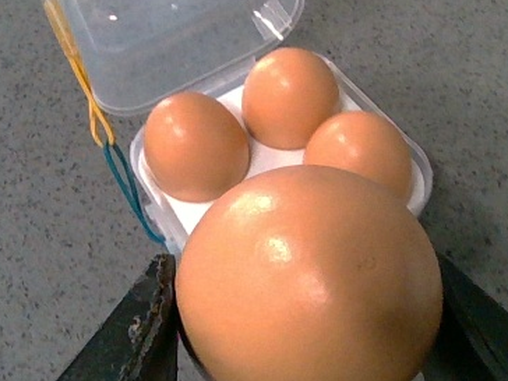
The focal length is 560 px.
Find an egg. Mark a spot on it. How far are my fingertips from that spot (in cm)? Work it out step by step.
Where the fingertips would meet: pixel (283, 271), depth ≈ 10.0 cm
Egg: pixel (311, 292), depth ≈ 7.4 cm
Ahead = object depth - fingertip depth = 7.4 - 10.0 = -2.6 cm
Right of the fingertips ≈ 0.2 cm
Down from the fingertips ≈ -0.3 cm
Straight-line distance = sqrt(ahead^2 + right^2 + down^2) = sqrt((-2.6)^2 + 0.2^2 + (-0.3)^2) = 2.6 cm
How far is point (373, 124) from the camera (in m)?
0.202
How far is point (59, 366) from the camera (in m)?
0.217
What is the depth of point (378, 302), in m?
0.074
